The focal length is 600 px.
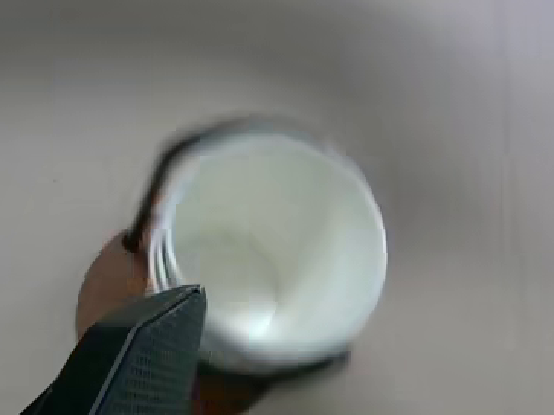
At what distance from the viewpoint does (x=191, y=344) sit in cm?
9.8

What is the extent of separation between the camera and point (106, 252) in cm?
28.6

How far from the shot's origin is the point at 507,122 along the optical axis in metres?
0.411

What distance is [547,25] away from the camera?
18.14 inches

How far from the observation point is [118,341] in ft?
0.246

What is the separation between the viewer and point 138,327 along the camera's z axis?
0.078m

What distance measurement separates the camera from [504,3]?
453 mm

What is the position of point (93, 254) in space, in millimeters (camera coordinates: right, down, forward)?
(-84, 22, 287)

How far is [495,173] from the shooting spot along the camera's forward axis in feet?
1.285

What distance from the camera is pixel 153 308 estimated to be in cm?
8.8
